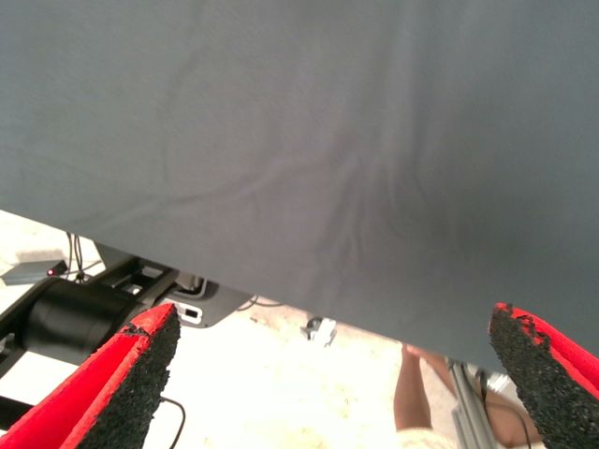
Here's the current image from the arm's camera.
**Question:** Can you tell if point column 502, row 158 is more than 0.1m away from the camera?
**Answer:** yes

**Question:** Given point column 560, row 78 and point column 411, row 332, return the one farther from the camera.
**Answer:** point column 411, row 332

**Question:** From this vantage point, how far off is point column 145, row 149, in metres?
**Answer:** around 0.279m

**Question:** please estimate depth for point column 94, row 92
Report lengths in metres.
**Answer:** around 0.266m

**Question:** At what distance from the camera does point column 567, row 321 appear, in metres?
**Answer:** around 0.295m

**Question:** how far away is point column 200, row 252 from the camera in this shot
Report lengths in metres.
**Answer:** around 0.313m

